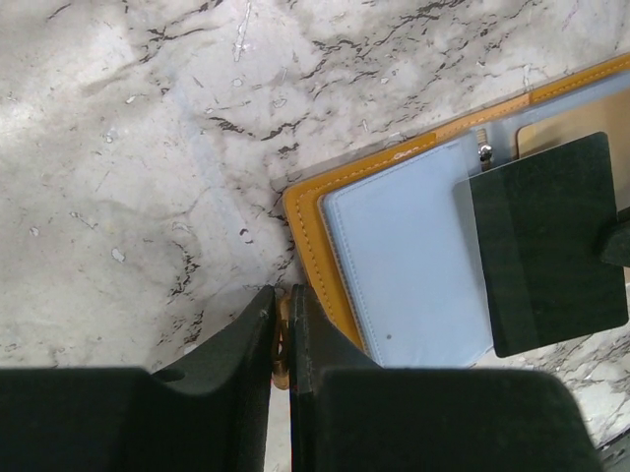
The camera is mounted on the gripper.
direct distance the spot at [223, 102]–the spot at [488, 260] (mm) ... 111
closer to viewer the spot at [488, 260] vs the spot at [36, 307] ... spot at [36, 307]
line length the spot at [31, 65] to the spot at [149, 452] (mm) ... 116
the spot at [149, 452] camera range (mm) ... 35
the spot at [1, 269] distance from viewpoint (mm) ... 122
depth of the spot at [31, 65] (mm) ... 111
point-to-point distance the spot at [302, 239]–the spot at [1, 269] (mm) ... 91
